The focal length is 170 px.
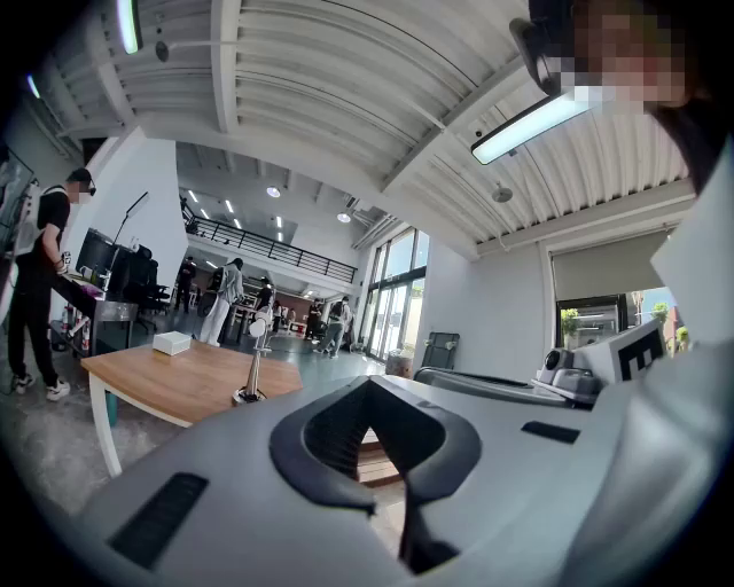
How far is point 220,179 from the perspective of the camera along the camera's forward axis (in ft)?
17.477

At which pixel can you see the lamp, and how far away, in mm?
[255, 362], 641 mm

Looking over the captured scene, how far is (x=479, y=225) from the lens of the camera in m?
2.260

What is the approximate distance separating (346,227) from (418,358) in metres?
6.478

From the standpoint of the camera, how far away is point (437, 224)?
2295mm

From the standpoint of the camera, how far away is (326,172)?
164.0 centimetres

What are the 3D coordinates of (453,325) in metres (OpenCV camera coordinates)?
(1.534, 0.588, 2.880)

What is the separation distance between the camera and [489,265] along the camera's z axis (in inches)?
99.78

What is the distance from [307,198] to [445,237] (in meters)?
6.847

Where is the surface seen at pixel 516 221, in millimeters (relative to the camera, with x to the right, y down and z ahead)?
(2124, -1003, 1924)

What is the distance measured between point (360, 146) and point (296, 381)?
222.3 centimetres

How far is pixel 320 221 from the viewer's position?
23.939 ft

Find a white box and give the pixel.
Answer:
(173,343)

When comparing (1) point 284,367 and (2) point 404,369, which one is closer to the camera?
(1) point 284,367

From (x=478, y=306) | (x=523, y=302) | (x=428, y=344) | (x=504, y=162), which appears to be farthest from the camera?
(x=428, y=344)

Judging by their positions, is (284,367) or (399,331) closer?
(284,367)

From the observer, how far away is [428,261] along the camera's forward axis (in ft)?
12.971

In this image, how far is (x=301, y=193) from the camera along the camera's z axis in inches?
268.46

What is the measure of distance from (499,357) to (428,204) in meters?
2.353
